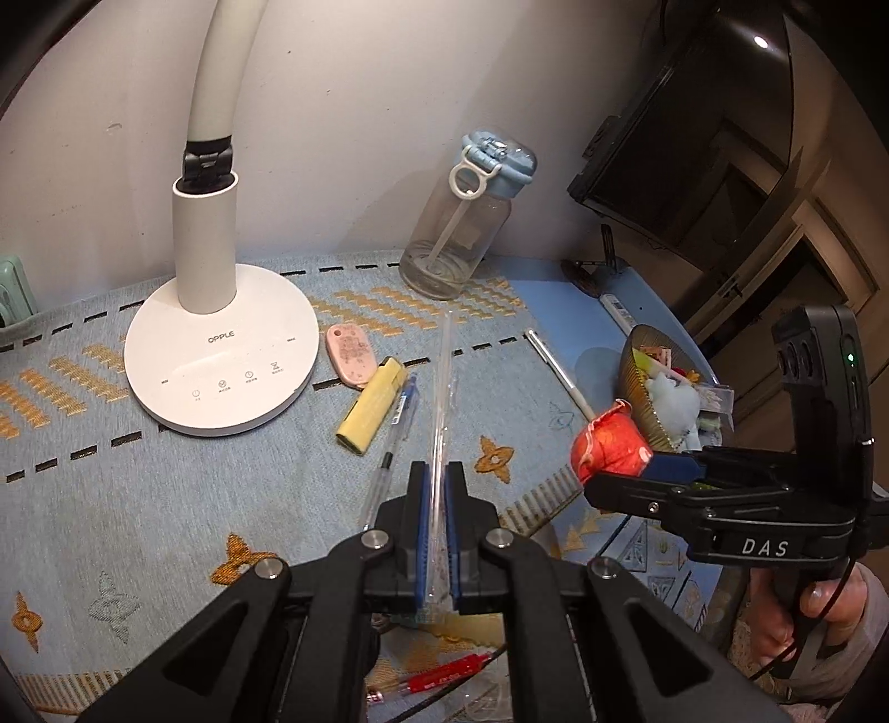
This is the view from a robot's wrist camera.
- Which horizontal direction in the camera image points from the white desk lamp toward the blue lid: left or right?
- Right.
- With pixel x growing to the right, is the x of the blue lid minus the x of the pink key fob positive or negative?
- Positive.
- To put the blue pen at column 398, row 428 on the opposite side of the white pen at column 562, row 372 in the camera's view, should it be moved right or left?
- Right.
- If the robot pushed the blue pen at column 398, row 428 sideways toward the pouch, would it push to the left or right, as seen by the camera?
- Right.
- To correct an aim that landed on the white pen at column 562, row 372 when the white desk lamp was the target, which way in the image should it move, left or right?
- Left.
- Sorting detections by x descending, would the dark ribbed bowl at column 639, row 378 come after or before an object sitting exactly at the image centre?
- Before.
